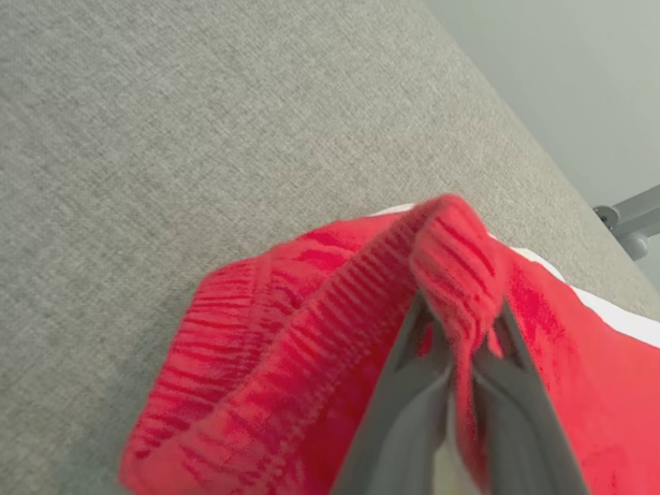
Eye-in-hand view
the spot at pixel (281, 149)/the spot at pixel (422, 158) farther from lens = spot at pixel (422, 158)
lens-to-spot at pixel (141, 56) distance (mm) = 183
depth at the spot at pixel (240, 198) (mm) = 181
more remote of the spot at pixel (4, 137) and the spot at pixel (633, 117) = spot at pixel (633, 117)
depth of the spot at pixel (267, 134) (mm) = 196
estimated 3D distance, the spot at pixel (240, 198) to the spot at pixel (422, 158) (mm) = 92
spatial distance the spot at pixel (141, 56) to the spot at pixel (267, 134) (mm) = 44
